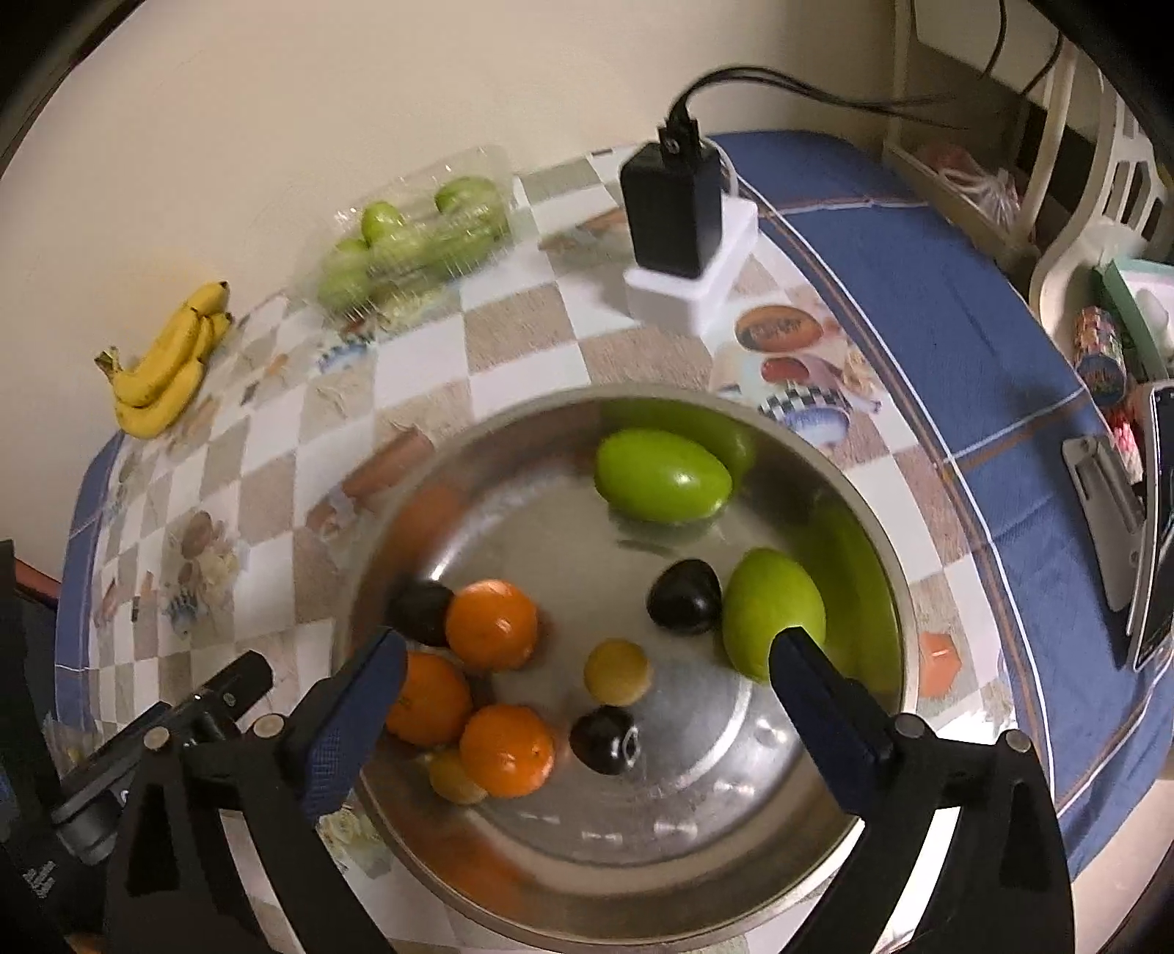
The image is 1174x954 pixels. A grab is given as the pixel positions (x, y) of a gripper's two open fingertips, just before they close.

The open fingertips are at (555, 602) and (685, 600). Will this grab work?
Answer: No

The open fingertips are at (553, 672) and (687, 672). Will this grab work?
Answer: Yes

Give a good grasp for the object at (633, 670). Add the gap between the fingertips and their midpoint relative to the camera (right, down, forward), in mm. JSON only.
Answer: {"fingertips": [[562, 661], [668, 742]], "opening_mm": 55, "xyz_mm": [12, 78, 167]}

